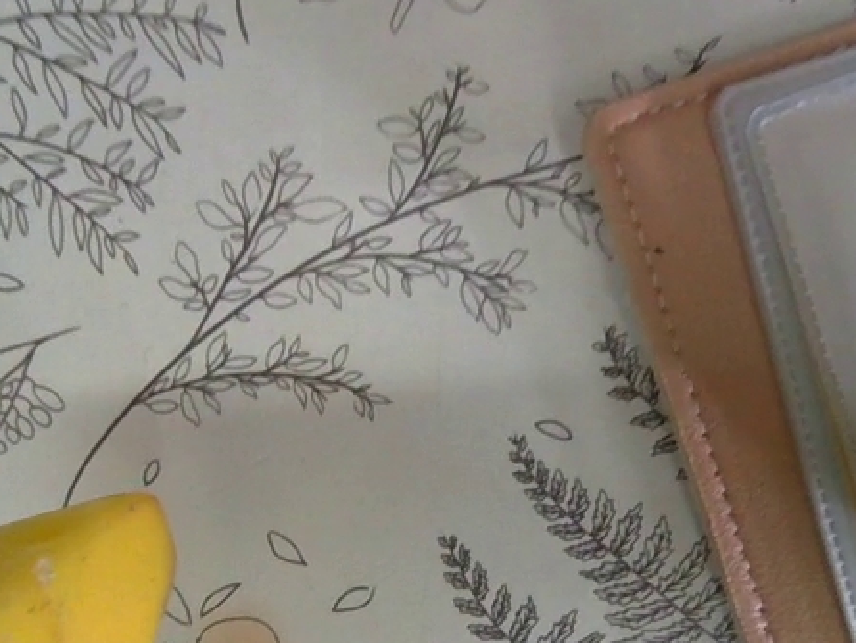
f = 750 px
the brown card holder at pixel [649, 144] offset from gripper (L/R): right: 0.6 in
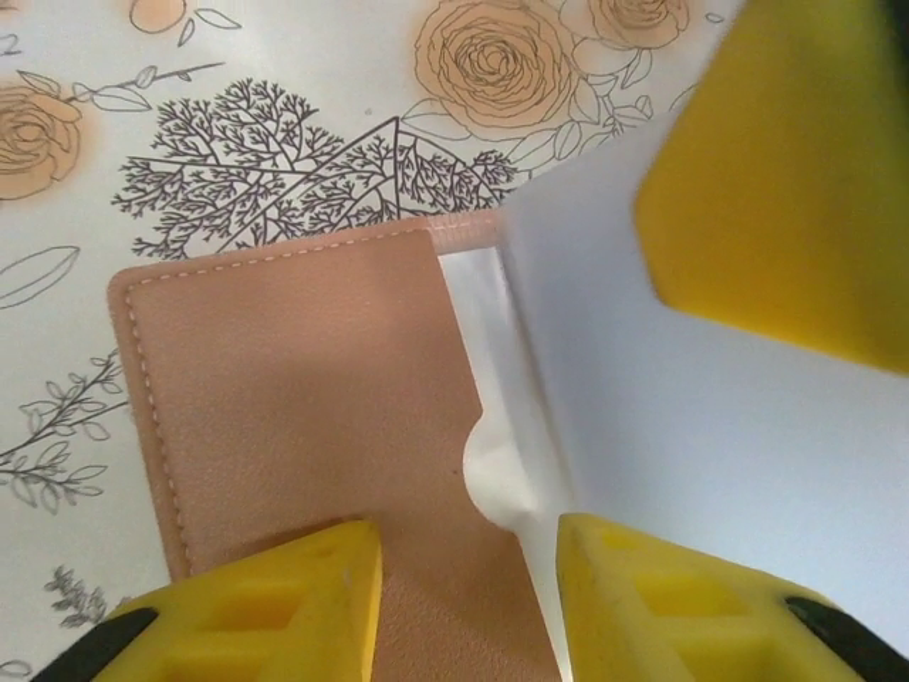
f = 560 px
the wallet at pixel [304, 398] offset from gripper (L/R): left: 1.2 in
